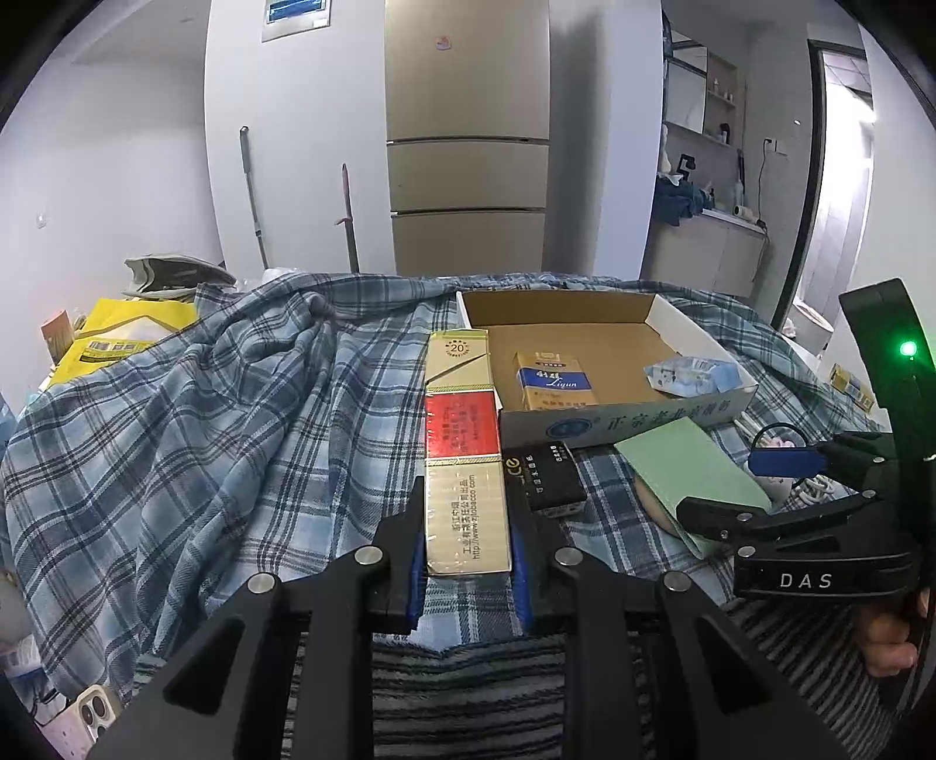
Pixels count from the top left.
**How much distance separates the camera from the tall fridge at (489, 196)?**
Roughly 41.4 inches.

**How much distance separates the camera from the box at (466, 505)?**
Roughly 3.7 inches.

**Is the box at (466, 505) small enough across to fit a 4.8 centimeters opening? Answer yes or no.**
Yes

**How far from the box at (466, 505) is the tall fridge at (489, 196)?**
Best guess: 46.3 inches.

